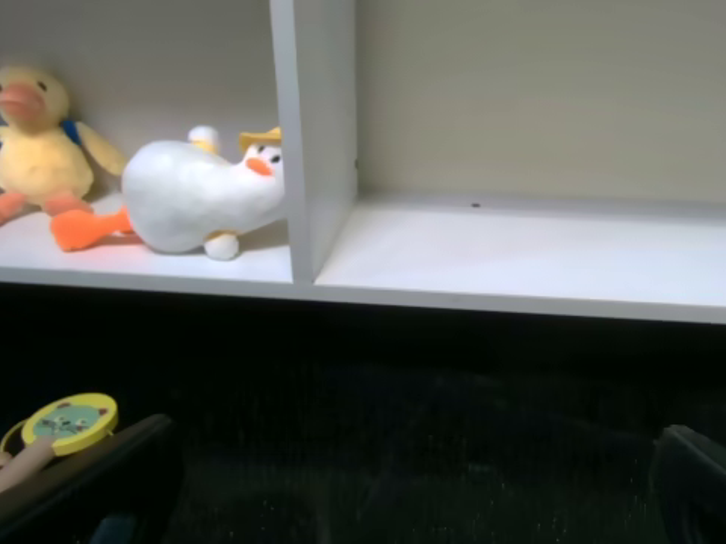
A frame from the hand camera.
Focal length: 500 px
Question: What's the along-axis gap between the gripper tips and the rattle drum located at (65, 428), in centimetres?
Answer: Along the tool axis, the rattle drum located at (65, 428) sits beyond the tool tip by 13.9 cm.

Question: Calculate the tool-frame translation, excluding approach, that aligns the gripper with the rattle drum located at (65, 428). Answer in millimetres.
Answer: To line the gripper up with the rattle drum located at (65, 428) in its own frame, it should move 214 mm to the left and 146 mm down.

